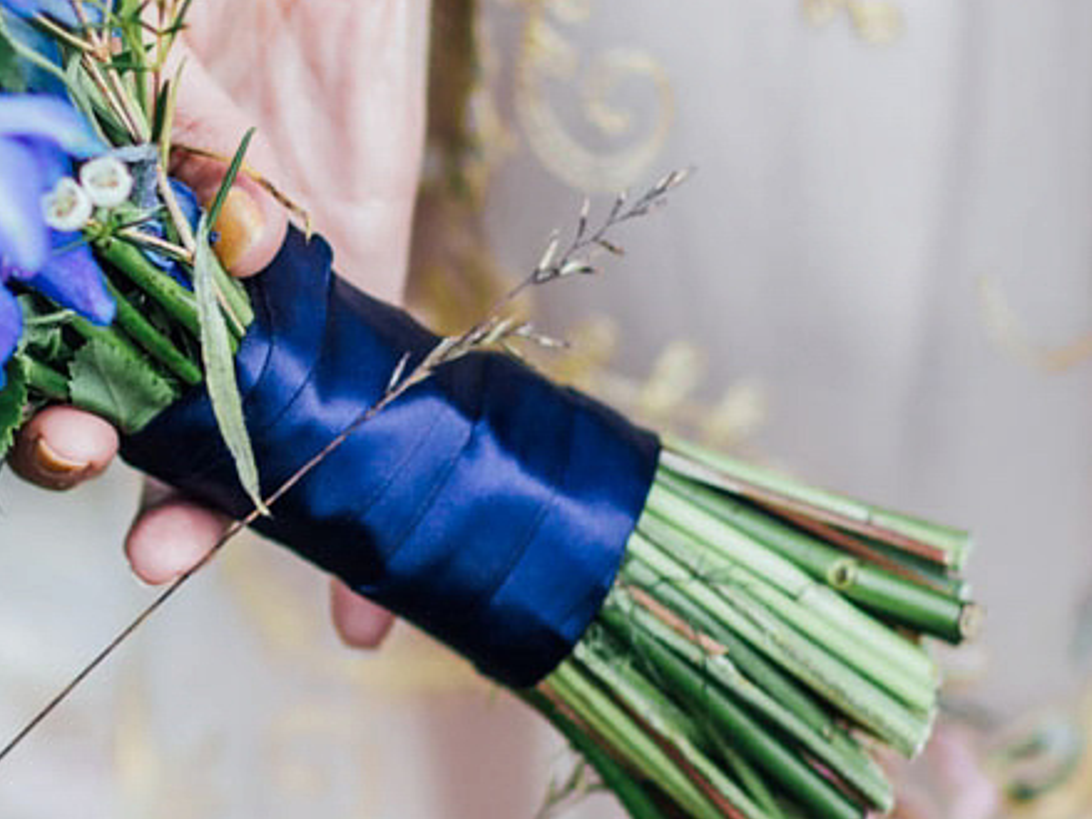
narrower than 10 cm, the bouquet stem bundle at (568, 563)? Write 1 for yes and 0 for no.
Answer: 1
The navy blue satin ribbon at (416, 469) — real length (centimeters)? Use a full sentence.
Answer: The overall length of the navy blue satin ribbon at (416, 469) works out to 8.0 cm.
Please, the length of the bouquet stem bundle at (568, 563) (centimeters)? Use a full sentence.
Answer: The real-world length of the bouquet stem bundle at (568, 563) comes to approximately 16.7 cm.
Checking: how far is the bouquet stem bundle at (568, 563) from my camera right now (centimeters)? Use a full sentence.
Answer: The picture puts the bouquet stem bundle at (568, 563) at a depth of 73.4 cm.
